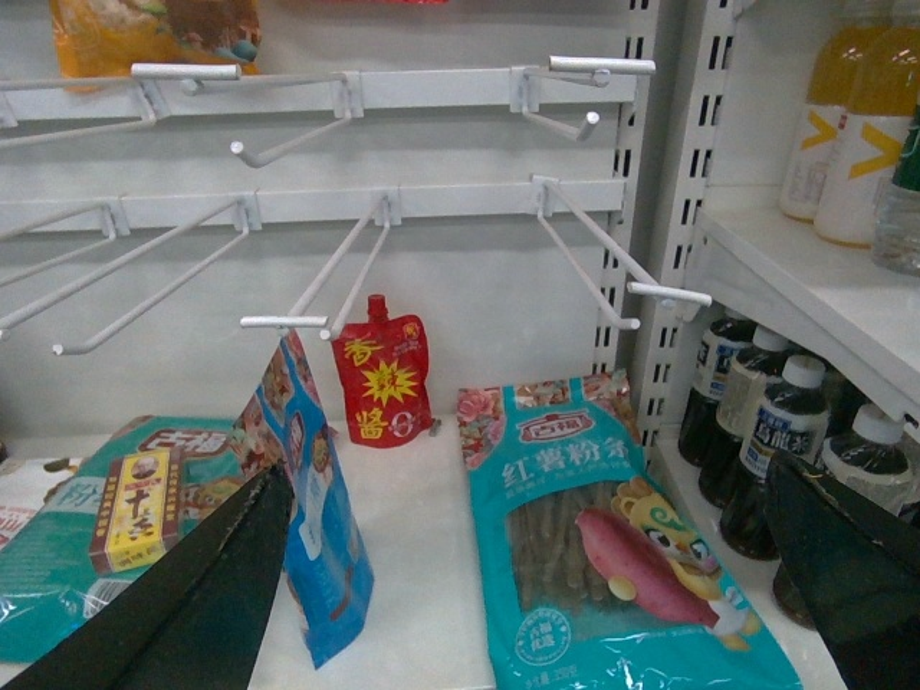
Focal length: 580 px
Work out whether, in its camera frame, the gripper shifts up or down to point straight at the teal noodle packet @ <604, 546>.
Down
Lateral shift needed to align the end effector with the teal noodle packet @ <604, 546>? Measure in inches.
Right 3.8 inches
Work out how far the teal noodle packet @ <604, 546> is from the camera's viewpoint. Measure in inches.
17.8 inches
